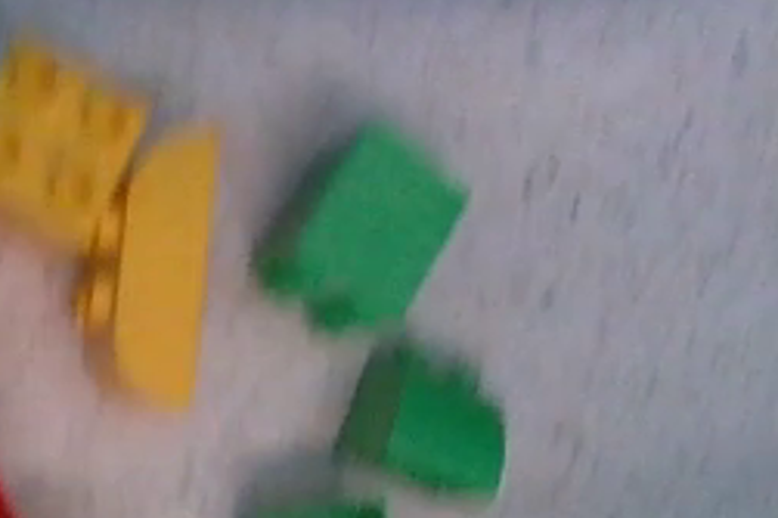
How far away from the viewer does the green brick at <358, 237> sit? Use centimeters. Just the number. 27.9
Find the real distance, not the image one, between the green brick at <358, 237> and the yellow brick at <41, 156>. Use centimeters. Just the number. 7.5
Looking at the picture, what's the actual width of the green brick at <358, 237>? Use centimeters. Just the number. 3.5
